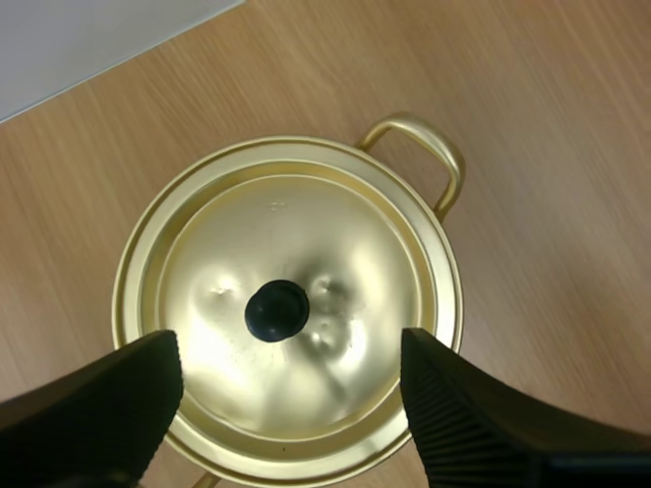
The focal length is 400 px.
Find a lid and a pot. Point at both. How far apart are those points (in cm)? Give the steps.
Lid: pixel (305, 254), depth ≈ 19.5 cm
Pot: pixel (449, 295), depth ≈ 19.1 cm
Offset in the image plane ≈ 7.2 cm
Depth offset = 19.5 - 19.1 = 0.4 cm
Straight-line distance = √(offset in the image plane² + depth offset²) = √(7.2² + 0.4²) = 7.2 cm
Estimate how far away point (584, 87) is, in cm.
26.6
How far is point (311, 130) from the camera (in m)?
0.266
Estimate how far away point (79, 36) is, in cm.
23.2
